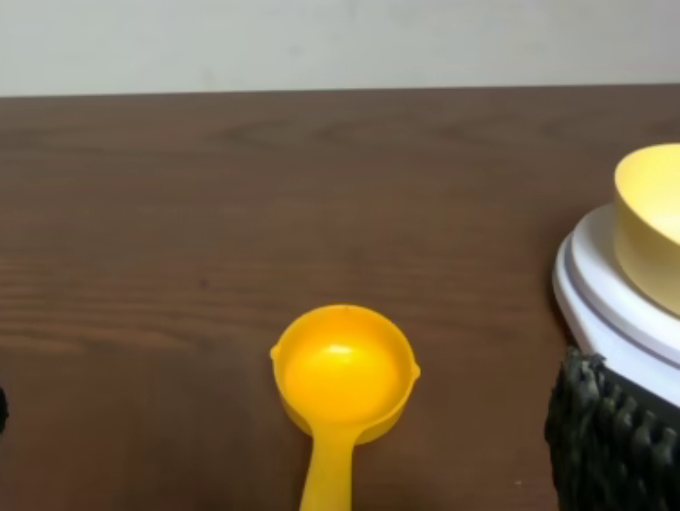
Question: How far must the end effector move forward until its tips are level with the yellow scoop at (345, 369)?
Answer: Approximately 5.9 in

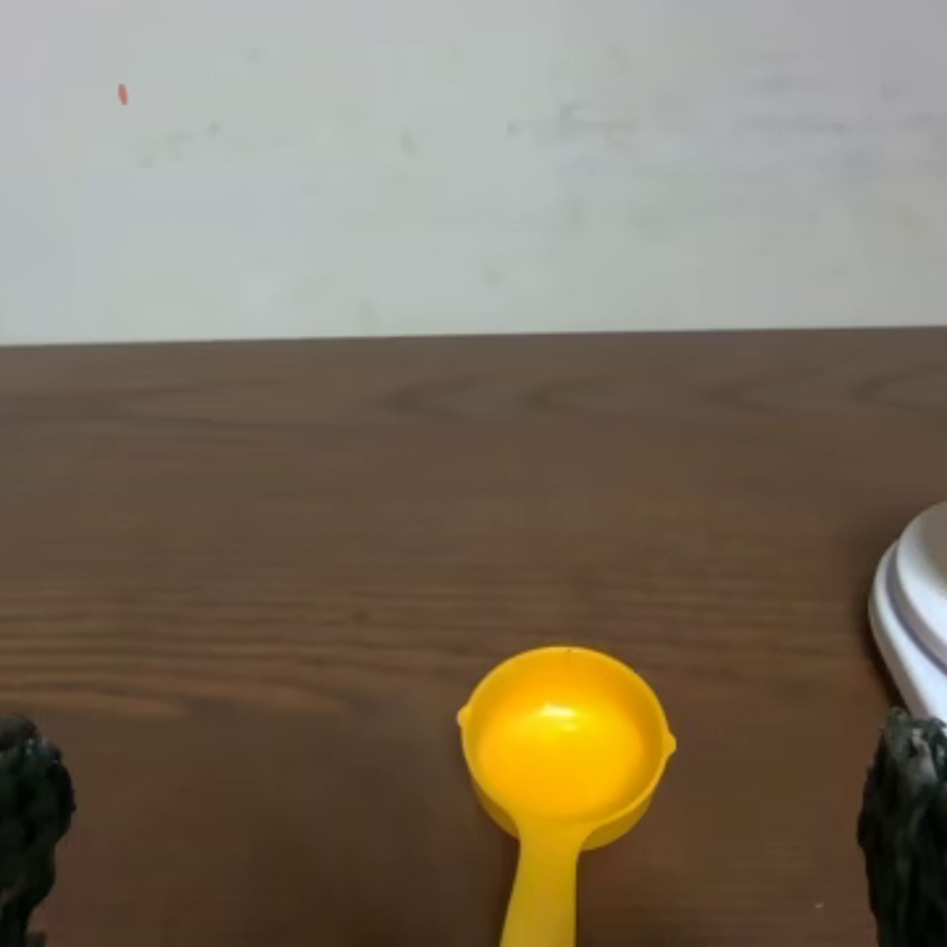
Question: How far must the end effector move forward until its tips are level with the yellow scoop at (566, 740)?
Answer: Approximately 5.9 in

